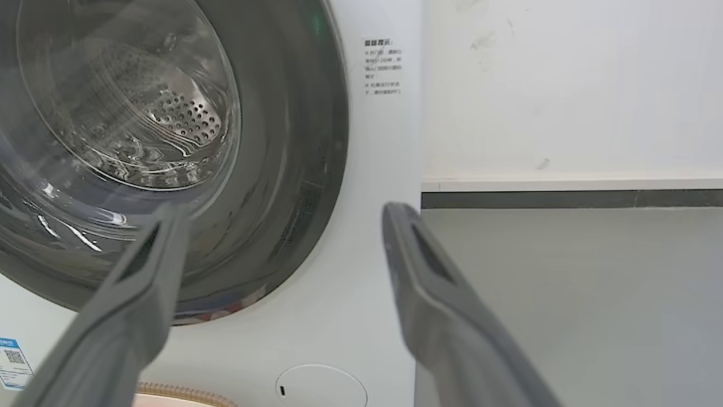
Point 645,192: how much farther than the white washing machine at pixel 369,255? 630 mm
